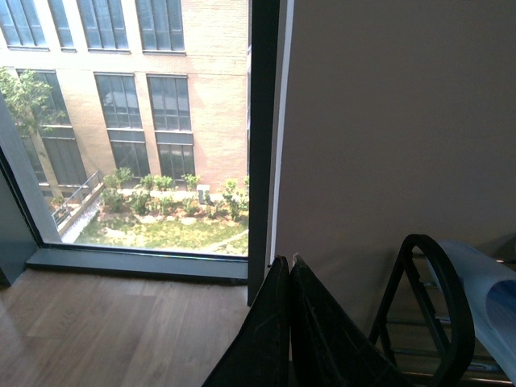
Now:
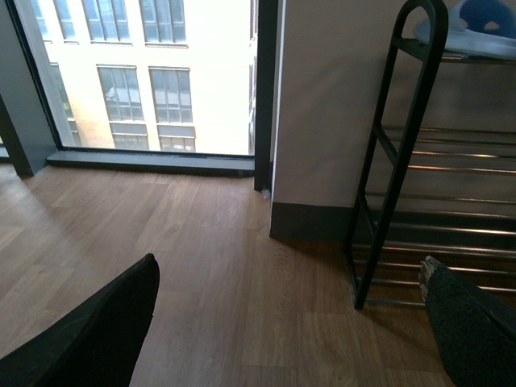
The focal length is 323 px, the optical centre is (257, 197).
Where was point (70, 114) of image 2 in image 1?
[67, 122]
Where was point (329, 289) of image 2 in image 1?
hidden
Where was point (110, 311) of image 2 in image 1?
on the gripper
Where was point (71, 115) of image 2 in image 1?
[68, 122]
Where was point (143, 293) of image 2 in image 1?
on the gripper
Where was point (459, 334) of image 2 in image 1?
on the gripper
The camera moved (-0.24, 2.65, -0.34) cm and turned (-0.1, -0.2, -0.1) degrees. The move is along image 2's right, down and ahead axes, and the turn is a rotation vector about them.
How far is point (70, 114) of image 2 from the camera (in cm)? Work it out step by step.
Same point in image 1: (67, 122)
Lens distortion: small
Corrected for the turn = (67, 122) rotated by (0.1, 0.2, 0.1) degrees = (69, 121)
Parallax in y = 121 - 114 = 7 px, too small to triangulate
Depth by eye ≈ 127.2 cm
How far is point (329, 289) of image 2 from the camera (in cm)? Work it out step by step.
Same point in image 1: hidden, so can't triangulate
Depth by eye ≈ 73.3 cm
